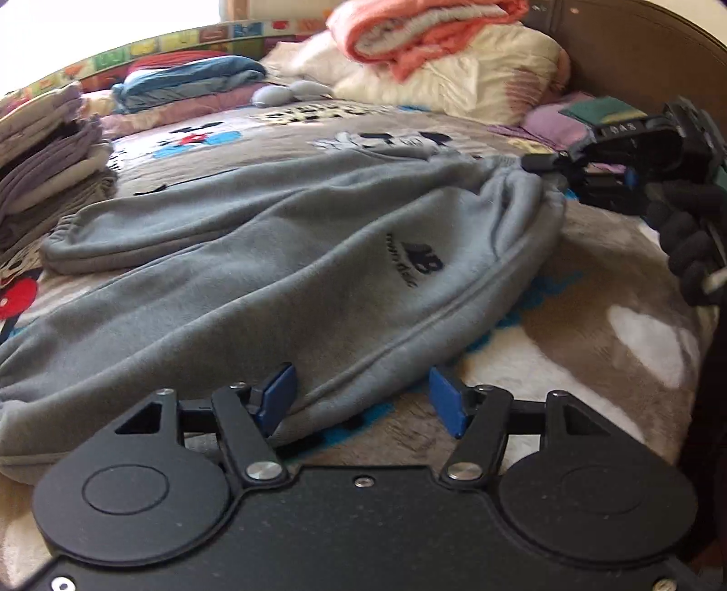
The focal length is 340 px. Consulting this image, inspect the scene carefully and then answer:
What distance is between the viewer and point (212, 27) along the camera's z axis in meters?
1.112

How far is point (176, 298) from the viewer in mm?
176

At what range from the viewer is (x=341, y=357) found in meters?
0.156

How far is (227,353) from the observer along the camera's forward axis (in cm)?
14.2

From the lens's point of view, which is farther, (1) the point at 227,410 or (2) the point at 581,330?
(2) the point at 581,330

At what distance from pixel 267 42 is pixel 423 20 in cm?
101.7

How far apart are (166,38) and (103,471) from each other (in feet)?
5.810

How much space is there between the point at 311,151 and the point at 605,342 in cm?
45.1

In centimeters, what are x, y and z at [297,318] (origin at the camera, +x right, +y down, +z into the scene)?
(-3.3, 1.2, 16.1)

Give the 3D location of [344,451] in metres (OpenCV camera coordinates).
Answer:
(-0.009, 0.067, 0.132)

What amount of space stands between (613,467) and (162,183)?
53.7 centimetres

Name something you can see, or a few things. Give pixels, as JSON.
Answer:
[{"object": "brown headboard", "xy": [636, 59]}]

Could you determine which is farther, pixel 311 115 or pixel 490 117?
pixel 311 115

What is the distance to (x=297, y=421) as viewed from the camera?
0.438ft

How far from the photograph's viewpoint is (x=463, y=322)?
0.553 feet

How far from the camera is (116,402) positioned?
0.113 m

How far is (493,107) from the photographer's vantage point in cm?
64.8
